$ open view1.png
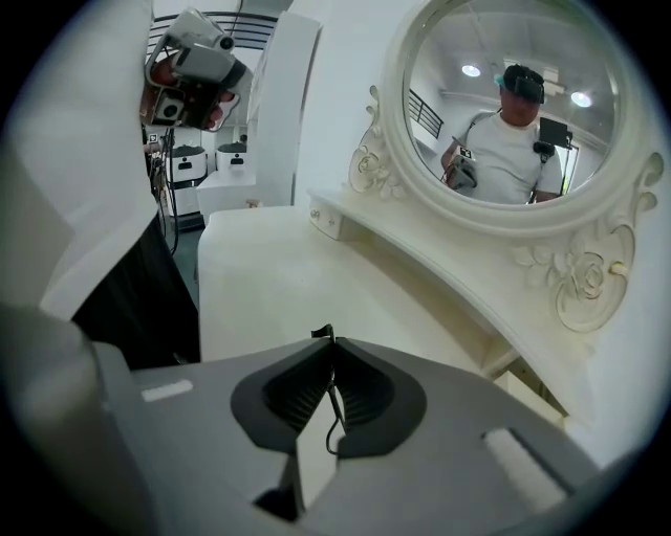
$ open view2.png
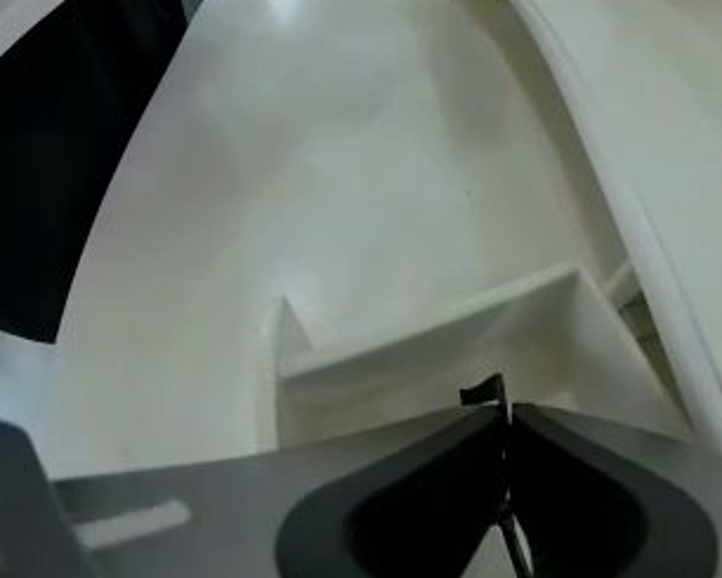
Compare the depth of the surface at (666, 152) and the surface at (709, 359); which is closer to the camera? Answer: The surface at (709, 359).
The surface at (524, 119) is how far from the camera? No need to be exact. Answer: 22 cm.
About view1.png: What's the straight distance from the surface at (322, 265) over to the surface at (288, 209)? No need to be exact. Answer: 34 cm.
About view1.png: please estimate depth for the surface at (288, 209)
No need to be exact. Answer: 54 cm.
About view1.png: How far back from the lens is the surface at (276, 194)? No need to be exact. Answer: 96 cm.
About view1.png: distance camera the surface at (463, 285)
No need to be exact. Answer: 18 cm.
